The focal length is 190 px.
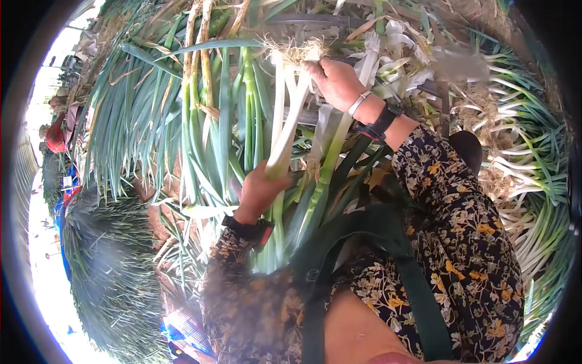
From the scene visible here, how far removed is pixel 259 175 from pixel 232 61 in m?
0.417

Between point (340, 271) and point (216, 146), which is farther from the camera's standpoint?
point (216, 146)

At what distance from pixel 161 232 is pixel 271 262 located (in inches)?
41.15

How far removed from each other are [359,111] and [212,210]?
21.90 inches

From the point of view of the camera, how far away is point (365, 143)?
1.425 feet

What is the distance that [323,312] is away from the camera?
179 mm

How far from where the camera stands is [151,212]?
39.37 inches

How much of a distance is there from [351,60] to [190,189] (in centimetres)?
63.5

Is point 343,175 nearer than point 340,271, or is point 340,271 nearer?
point 340,271

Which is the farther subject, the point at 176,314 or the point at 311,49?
the point at 176,314

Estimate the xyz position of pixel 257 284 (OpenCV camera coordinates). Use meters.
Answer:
(-0.069, 0.165, 0.281)

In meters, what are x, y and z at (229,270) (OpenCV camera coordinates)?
(-0.125, 0.153, 0.302)

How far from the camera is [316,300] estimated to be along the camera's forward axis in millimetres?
196

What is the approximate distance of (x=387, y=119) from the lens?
0.237m

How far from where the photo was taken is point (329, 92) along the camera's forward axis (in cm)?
25.7

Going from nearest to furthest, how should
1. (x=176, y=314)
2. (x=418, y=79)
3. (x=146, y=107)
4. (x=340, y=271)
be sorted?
(x=340, y=271) < (x=418, y=79) < (x=146, y=107) < (x=176, y=314)

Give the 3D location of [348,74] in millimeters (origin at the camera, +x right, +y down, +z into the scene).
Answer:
(78, -173, 241)

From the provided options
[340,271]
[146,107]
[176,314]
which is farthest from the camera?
[176,314]

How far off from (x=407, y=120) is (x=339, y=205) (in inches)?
9.76

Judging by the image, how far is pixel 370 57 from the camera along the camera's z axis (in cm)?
37.6

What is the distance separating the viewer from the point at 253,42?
38.8 cm

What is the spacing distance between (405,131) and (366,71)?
0.262m

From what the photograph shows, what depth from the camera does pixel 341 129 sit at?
1.317 ft
